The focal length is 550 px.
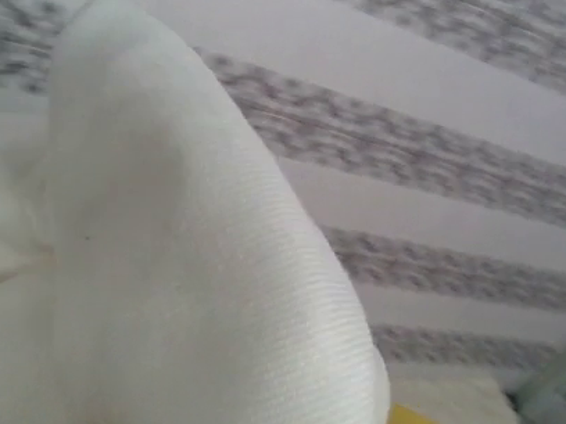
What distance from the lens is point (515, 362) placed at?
83.2 cm

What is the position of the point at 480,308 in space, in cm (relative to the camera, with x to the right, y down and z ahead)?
(25.5, 12.5, 70.7)

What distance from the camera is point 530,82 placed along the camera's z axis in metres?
0.481

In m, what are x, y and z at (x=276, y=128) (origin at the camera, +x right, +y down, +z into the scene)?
(-0.005, -0.069, 0.448)

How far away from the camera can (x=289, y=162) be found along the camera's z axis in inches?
18.70

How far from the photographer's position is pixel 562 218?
0.621m

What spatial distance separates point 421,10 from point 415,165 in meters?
0.152

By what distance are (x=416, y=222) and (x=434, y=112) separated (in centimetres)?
13.3

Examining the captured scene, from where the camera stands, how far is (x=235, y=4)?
372mm

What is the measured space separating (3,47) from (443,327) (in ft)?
1.950

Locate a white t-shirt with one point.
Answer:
(187,331)

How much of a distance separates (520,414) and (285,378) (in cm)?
93.8

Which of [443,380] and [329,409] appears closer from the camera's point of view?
[329,409]

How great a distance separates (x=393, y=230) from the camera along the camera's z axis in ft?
1.863

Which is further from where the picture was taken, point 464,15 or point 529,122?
point 529,122

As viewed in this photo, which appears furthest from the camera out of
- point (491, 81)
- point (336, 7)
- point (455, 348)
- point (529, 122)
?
point (455, 348)

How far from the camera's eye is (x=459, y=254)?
0.621m

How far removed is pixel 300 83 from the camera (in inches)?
16.78
